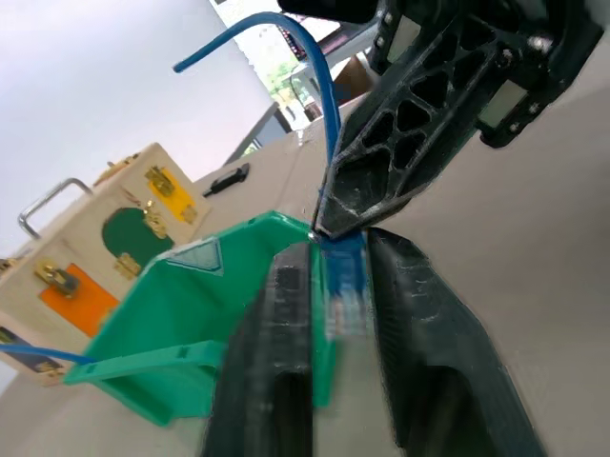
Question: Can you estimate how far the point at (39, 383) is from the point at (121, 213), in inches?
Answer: 9 in.

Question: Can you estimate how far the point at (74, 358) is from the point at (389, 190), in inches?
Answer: 11 in.

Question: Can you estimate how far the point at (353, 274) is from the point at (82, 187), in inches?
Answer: 20 in.

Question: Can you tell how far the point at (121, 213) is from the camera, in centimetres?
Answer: 46 cm.

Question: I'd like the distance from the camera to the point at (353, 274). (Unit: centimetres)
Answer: 9 cm.

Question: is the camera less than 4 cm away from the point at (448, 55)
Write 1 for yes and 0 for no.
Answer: 0

